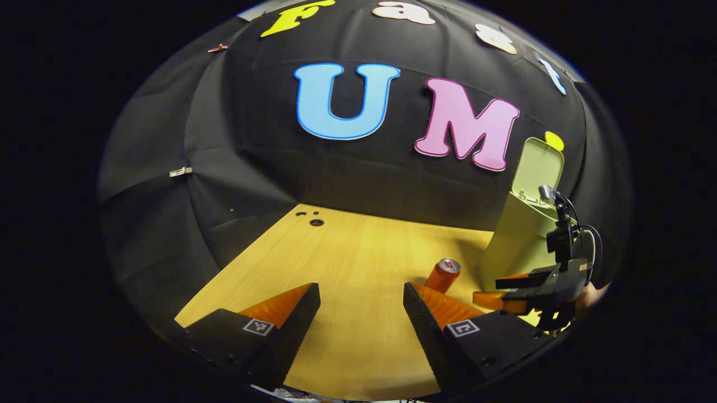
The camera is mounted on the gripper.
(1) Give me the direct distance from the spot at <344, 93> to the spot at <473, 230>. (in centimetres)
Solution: about 80.5 cm
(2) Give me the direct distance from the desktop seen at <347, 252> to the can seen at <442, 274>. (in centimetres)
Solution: about 28.6 cm
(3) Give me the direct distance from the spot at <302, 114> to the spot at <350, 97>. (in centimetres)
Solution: about 16.9 cm
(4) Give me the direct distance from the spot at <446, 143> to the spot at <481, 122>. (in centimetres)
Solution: about 16.5 cm
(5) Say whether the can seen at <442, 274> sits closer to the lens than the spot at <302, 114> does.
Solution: yes
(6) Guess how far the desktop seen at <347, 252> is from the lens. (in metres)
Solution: about 0.517 m
